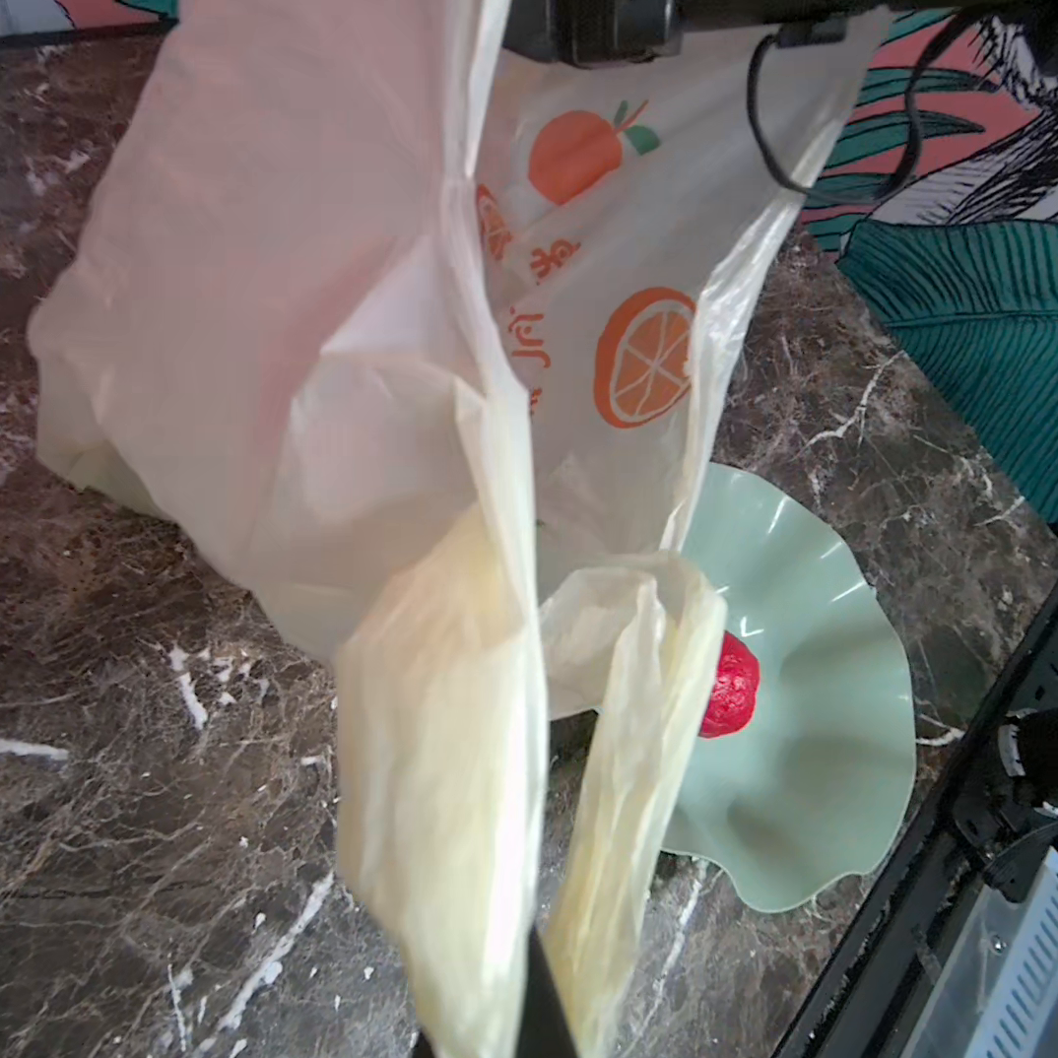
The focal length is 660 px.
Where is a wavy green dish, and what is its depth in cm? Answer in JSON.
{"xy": [796, 793], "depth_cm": 38.1}
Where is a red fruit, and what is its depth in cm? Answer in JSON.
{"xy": [737, 679], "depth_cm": 35.1}
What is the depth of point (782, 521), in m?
0.41
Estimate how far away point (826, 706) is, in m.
0.40
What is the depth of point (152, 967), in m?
0.27
